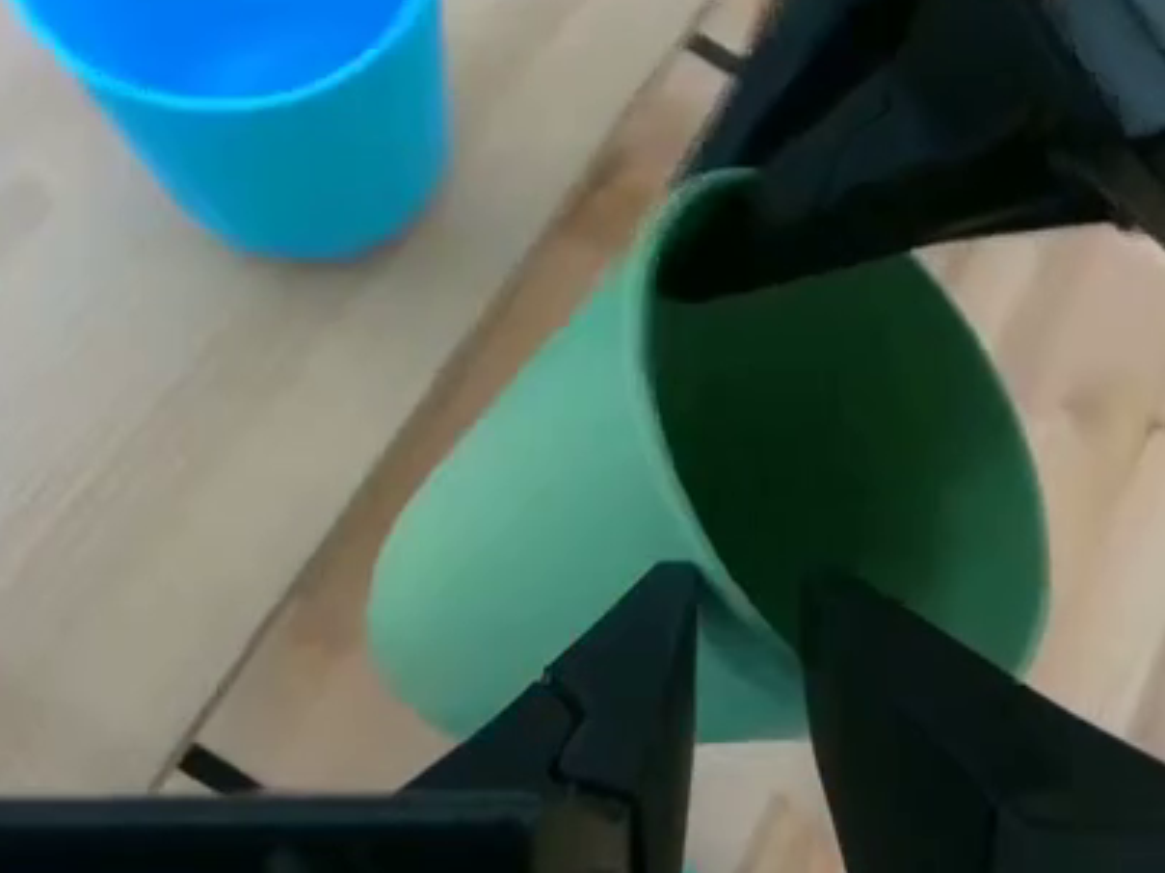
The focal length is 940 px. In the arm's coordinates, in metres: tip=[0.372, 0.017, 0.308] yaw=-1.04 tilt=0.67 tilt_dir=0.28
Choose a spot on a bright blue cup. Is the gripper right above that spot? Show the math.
Bright blue cup: pixel (241, 24)
Going straight down, the gripper lands at: (750, 604)
Error right in the image ≈ -0.109 m
Error up in the image ≈ 0.179 m
Image right, in the arm's axes = (cos(yaw), sin(yaw)) = (cos(-1.04), sin(-1.04)) = (0.506, -0.862)
Image up, in the arm's axes = (-sin(yaw), cos(yaw)) = (0.862, 0.506)
Move = error right * image right + error up * image up = -0.109 * (0.506, -0.862) + 0.179 * (0.862, 0.506) = (0.099, 0.185) m
Target = tip + move = (0.372, 0.017) + (0.099, 0.185) = (0.471, 0.202) m
Length of the move = sqrt(0.099^2 + 0.185^2) = 0.210 m
Lined up (within 0.02 m)? 0.210 >= 0.02, so no
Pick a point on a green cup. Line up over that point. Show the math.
Green cup: pixel (767, 435)
Going straight down, the gripper lands at: (750, 604)
Error right in the image ≈ 0.024 m
Error up in the image ≈ 0.043 m
Image right, in the arm's axes = (cos(yaw), sin(yaw)) = (cos(-1.04), sin(-1.04)) = (0.506, -0.862)
Image up, in the arm's axes = (-sin(yaw), cos(yaw)) = (0.862, 0.506)
Move = error right * image right + error up * image up = 0.024 * (0.506, -0.862) + 0.043 * (0.862, 0.506) = (0.049, 0.001) m
Target = tip + move = (0.372, 0.017) + (0.049, 0.001) = (0.421, 0.018) m
Length of the move = sqrt(0.049^2 + 0.001^2) = 0.049 m
Lined up to begin with (within 0.02 m)? 0.049 >= 0.02, so no
